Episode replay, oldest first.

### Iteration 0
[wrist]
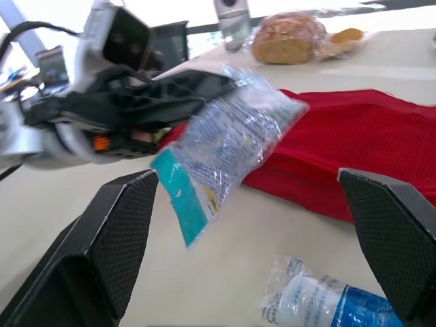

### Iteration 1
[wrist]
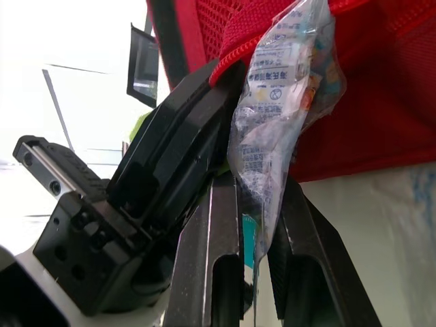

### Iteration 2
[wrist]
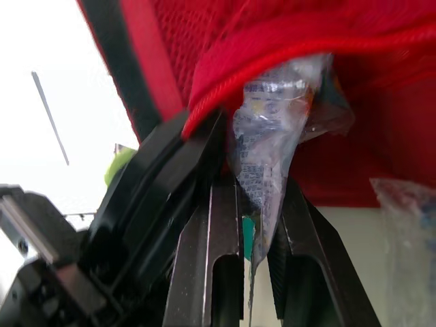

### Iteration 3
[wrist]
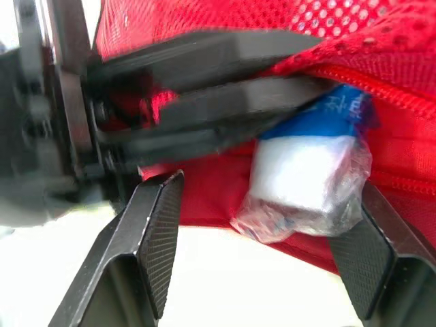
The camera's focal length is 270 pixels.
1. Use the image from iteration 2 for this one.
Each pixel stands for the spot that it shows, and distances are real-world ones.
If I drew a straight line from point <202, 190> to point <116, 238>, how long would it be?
3.2 centimetres
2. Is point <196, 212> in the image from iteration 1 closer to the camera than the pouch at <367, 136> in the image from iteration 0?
yes
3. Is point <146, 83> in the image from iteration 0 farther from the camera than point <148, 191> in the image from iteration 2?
yes
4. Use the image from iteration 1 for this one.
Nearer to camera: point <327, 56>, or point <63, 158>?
point <327, 56>
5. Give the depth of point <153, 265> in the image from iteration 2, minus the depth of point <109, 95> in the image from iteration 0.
-9.8 centimetres
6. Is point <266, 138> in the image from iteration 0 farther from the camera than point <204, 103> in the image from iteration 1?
yes
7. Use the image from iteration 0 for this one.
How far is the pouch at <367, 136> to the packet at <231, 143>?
17.7 centimetres
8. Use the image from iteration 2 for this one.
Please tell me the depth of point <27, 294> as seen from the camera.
8.7 centimetres
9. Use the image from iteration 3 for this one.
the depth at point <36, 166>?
7.1 centimetres
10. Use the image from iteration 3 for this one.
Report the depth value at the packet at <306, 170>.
6.8 centimetres
